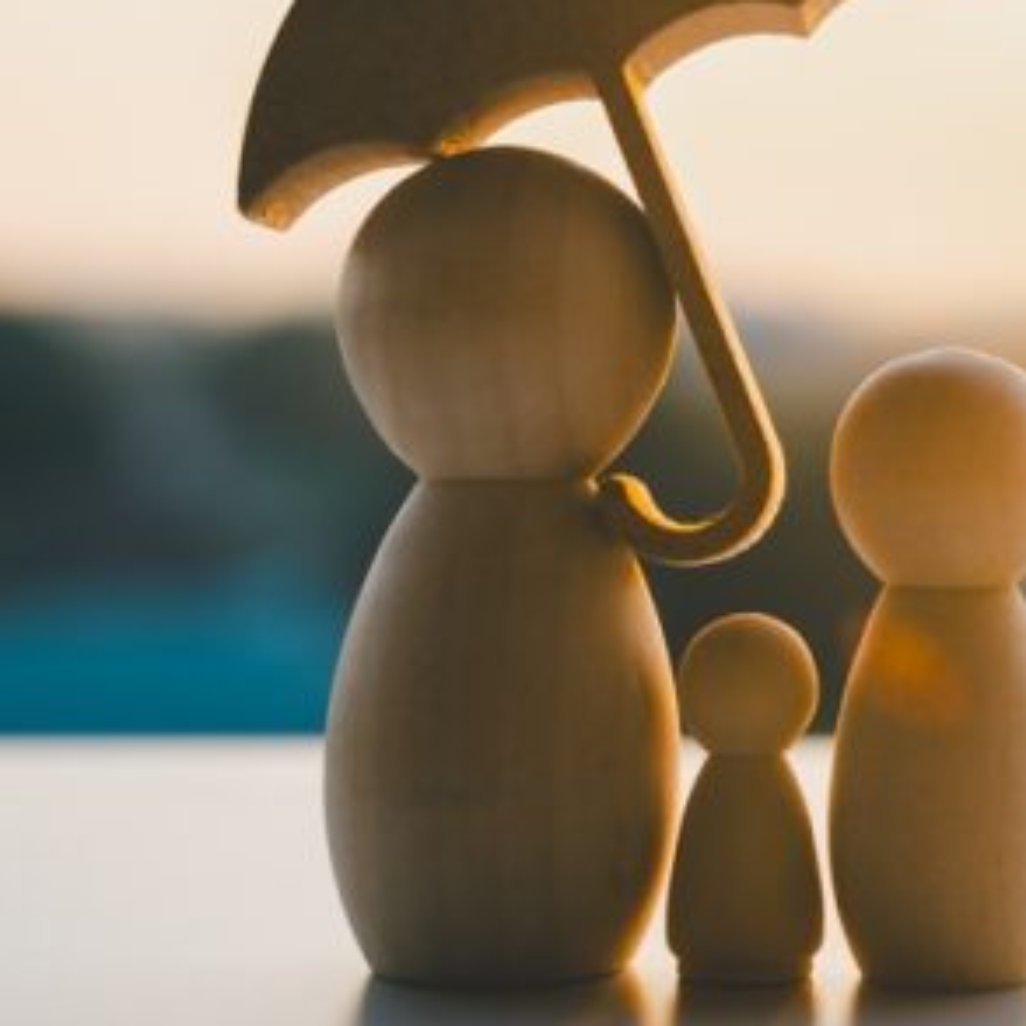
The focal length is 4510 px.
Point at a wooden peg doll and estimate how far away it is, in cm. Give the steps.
Pixel: (747, 810)
Edges: (744, 982), (747, 614)
Size in the image = √((747 − 744)² + (982 − 614)²) = 368 px
True size ≈ 3.5 cm
Distance = focal length × true size / size in the image = 4510 × 3.5 / 368 = 42.9 cm
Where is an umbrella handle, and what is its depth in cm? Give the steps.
Pixel: (712, 358)
Edges: (628, 64), (723, 558)
Size in the image = √((723 − 628)² + (558 − 64)²) = 503 px
True size ≈ 4.8 cm
Distance = focal length × true size / size in the image = 4510 × 4.8 / 503 = 43.0 cm
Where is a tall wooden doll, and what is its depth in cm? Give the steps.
Pixel: (502, 586)
Edges: (502, 978), (509, 152)
Size in the image = √((509 − 502)² + (978 − 152)²) = 826 px
True size ≈ 7.8 cm
Distance = focal length × true size / size in the image = 4510 × 7.8 / 826 = 42.6 cm
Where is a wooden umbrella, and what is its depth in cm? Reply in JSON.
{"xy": [583, 19], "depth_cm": 43.1}
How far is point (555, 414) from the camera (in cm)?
42.8
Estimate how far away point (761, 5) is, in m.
0.432
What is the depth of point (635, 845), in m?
0.427
